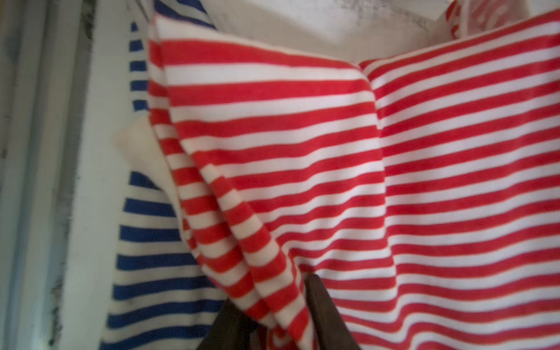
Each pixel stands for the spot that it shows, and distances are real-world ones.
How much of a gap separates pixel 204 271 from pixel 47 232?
106mm

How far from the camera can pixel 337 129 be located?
0.289 ft

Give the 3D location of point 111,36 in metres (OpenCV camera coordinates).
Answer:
(-0.086, -0.066, 0.099)

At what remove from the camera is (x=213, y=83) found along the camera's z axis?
65 millimetres

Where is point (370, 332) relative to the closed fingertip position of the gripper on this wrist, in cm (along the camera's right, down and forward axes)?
(4.6, 2.3, 0.3)

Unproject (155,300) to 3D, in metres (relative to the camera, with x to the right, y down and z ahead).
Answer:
(-0.057, 0.054, 0.088)

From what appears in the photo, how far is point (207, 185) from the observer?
7.3 centimetres

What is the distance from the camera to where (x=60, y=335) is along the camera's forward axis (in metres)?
0.094

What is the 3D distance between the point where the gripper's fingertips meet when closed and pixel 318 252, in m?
0.026

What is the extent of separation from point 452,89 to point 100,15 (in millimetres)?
171

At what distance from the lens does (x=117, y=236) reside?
0.325ft

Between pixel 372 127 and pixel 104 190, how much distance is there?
0.134 metres

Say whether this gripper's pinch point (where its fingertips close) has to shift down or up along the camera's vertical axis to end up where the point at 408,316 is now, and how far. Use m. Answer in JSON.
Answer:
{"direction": "down", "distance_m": 0.021}

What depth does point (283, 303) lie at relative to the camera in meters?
0.066

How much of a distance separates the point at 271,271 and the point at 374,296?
0.061 meters

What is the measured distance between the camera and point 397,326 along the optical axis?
0.100 metres

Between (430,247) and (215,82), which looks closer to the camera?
(215,82)

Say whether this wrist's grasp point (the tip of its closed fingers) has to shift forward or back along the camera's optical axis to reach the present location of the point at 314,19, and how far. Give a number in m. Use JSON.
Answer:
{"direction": "forward", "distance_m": 0.027}

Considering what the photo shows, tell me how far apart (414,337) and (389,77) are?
130mm

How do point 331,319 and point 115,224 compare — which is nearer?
point 331,319

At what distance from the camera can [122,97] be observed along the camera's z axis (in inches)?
3.95

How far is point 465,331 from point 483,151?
0.284 ft

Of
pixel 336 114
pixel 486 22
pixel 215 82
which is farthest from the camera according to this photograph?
pixel 486 22

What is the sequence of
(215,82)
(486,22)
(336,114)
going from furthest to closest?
(486,22) > (336,114) > (215,82)

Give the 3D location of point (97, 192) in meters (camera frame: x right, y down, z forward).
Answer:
(-0.091, 0.009, 0.098)

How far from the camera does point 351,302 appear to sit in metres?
0.094
